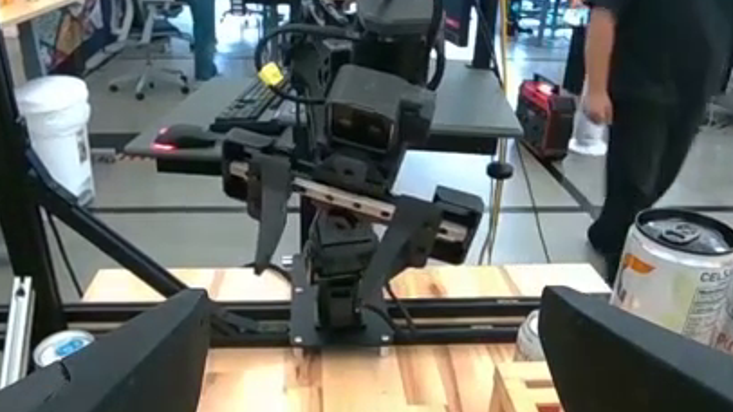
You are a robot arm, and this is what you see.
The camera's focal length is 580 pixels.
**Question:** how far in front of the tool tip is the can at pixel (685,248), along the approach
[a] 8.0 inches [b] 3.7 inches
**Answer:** [a]

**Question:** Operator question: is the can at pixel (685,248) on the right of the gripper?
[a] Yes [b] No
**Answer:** [a]

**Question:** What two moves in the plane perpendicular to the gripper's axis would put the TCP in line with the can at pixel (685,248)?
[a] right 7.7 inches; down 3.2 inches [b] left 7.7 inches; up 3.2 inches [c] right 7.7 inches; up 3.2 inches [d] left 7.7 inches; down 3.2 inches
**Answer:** [a]

